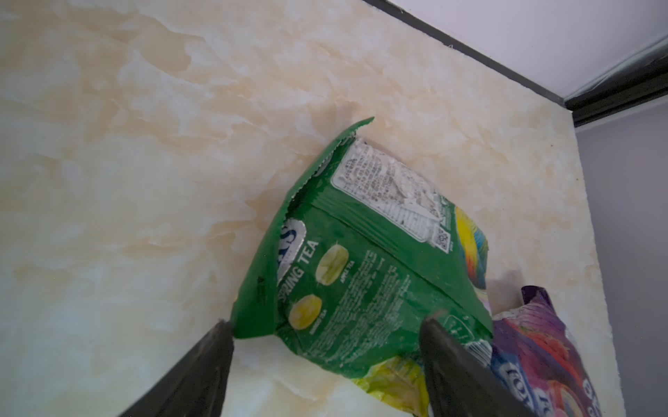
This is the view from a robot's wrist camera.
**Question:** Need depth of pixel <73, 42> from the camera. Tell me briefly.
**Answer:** In camera coordinates, pixel <73, 42> has a depth of 11.7 cm.

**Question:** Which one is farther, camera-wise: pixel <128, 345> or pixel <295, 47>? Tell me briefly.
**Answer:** Between pixel <295, 47> and pixel <128, 345>, the one that lies farther from the camera is pixel <295, 47>.

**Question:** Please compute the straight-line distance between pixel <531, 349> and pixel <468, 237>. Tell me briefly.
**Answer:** Pixel <531, 349> and pixel <468, 237> sit about 7.6 cm from each other.

